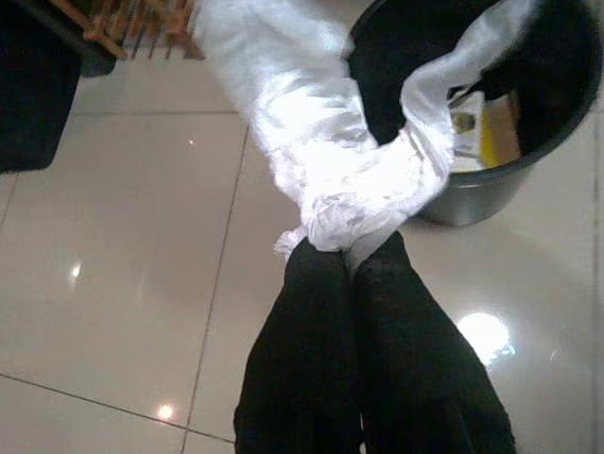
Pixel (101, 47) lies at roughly 89 cm from the camera.
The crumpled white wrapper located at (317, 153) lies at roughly 10 cm from the camera.
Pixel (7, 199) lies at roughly 95 cm from the camera.
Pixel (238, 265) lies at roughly 74 cm from the camera.
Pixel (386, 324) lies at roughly 6 cm from the camera.
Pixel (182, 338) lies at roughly 75 cm from the camera.
